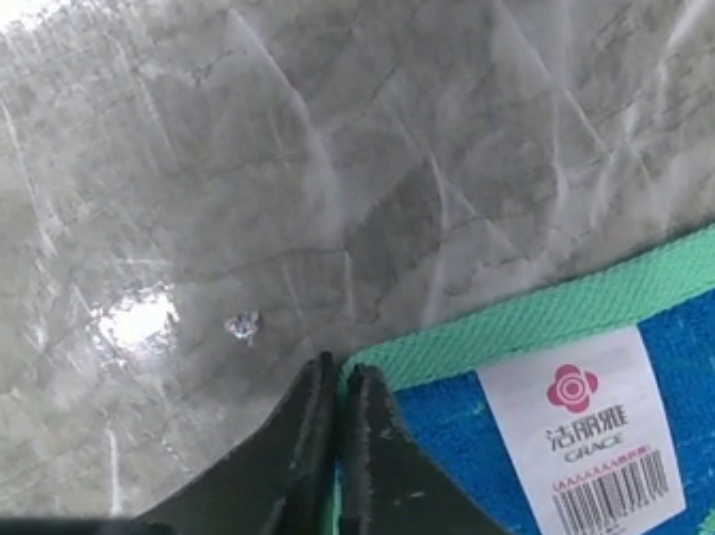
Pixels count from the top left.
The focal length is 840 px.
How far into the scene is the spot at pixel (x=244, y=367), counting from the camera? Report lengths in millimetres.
approximately 151 millimetres

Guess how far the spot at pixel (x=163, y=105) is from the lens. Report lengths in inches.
approximately 5.1 inches

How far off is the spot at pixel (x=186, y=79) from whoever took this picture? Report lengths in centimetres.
approximately 12.9 centimetres

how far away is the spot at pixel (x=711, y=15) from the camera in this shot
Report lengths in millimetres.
approximately 131 millimetres

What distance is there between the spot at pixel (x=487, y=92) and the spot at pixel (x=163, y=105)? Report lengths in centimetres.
approximately 5.1 centimetres

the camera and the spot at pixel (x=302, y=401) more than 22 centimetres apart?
no

